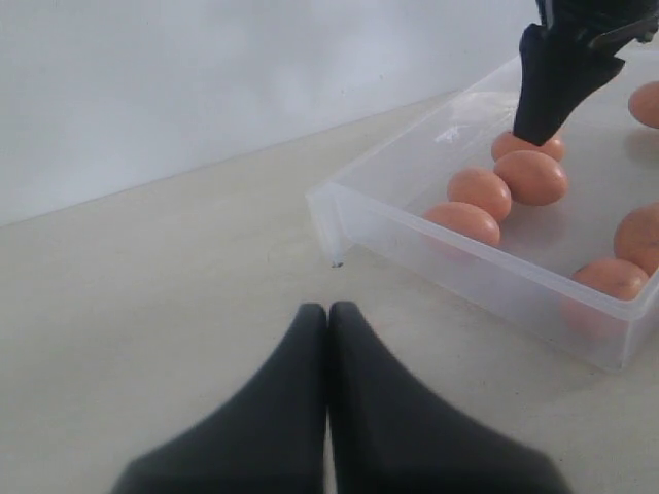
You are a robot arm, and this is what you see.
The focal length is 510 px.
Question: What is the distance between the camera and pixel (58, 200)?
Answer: 53.8 centimetres

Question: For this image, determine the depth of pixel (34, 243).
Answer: 49.8 centimetres

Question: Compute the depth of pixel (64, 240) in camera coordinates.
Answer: 48.9 centimetres

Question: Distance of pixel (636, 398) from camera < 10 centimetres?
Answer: No

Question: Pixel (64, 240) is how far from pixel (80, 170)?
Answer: 8.0 centimetres

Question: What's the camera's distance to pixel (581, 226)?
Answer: 33.2 centimetres

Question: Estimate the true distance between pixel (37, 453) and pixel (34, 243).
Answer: 26.7 centimetres

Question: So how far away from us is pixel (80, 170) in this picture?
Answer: 52.6 centimetres

